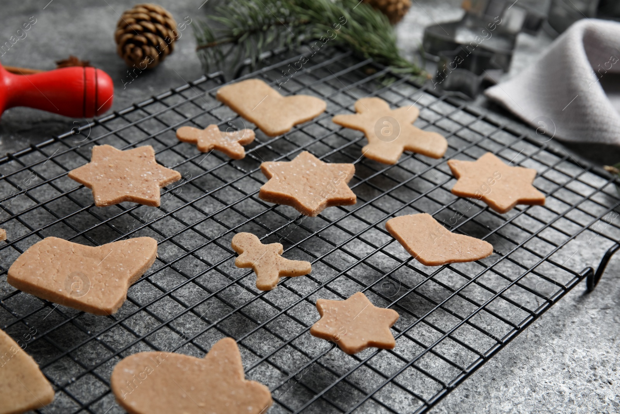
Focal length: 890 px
**camera distance: the point at (605, 38) less than the small star cookie at (124, 176)? Answer yes or no.**
No.

**How far is the point at (395, 204) from where the picture was taken? No need to be exact.**
0.57 m.

**what depth is the point at (260, 250) at
No need to be exact.**
0.49 m.

**dist the small star cookie at (124, 176) to the point at (395, 204)? No need to be exact.**
0.17 m.

**How far does the point at (110, 1) lie from the point of view of this shot? No need to be exact.**
0.75 m.

**Between the point at (260, 250) and the point at (605, 38), what's the distance? No need to be exact.**
0.33 m.

